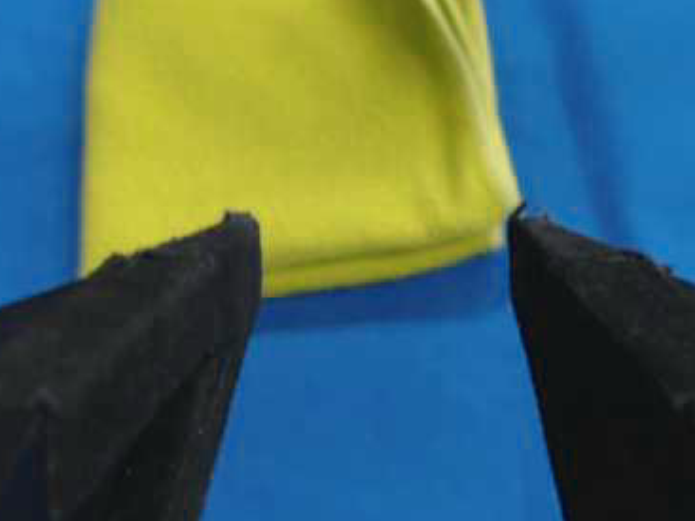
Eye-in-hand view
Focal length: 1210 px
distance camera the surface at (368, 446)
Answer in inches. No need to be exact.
approximately 15 in
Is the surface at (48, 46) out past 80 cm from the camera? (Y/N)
N
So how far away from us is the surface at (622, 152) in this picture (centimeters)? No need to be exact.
approximately 41 cm
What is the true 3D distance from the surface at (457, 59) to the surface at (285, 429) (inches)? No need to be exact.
approximately 5 in
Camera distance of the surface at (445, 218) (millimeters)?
approximately 387 mm
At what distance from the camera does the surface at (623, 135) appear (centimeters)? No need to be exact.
approximately 42 cm
